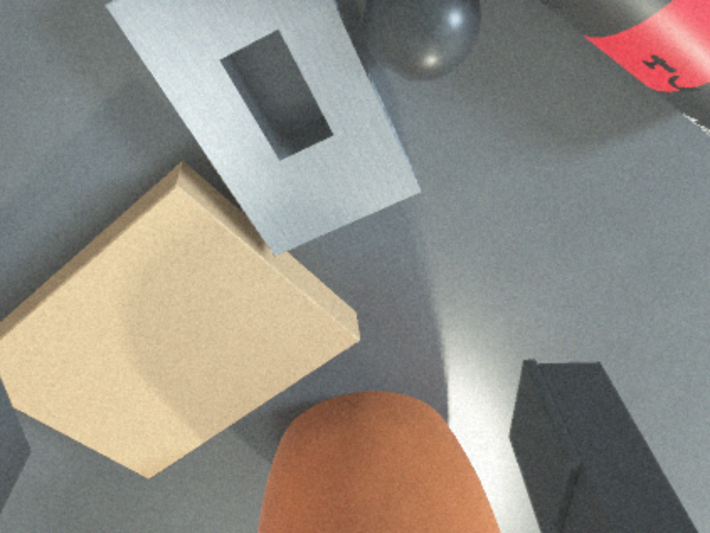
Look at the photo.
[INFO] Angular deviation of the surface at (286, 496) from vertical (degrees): 5
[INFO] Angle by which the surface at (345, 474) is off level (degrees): 86
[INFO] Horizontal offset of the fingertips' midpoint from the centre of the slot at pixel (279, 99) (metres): 0.007
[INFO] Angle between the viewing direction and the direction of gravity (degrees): 37
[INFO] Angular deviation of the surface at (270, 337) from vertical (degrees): 90
